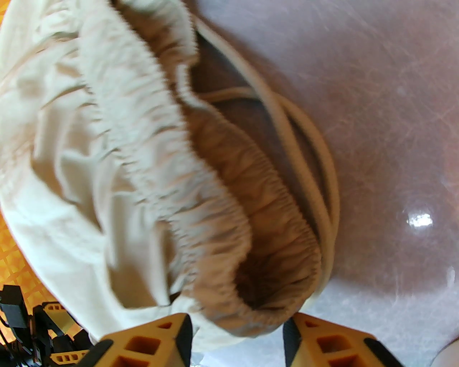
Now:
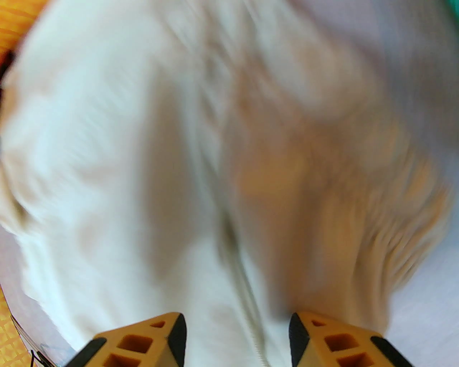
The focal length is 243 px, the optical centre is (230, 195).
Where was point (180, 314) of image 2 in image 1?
on the gripper
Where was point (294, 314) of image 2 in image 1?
on the gripper
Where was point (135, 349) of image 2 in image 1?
on the gripper
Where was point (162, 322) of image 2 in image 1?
on the gripper
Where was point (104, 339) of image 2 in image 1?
on the gripper
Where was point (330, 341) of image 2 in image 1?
on the gripper
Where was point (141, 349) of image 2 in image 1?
on the gripper
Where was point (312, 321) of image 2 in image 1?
on the gripper
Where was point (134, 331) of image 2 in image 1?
on the gripper
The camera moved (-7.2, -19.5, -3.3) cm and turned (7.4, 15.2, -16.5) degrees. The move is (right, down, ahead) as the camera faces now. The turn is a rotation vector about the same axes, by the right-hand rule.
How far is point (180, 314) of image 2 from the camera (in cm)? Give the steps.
Same point in image 1: it moves with the camera, so can't triangulate
Depth ≈ 8.2 cm
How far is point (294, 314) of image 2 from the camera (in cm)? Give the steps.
Same point in image 1: it moves with the camera, so can't triangulate
Depth ≈ 8.5 cm
